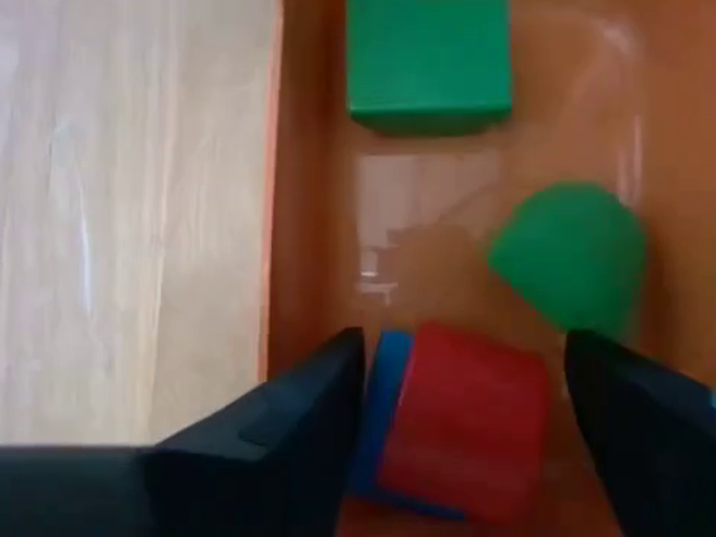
Q1. What left-right and up-down translation of the end effector aligns it with the blue block seen at (388,403), leaving depth alone?
A1. Left 1.7 centimetres, then down 0.5 centimetres

Q2. my fingertips and the red block seen at (464,422): how far apart?
A2. Approximately 1.6 centimetres

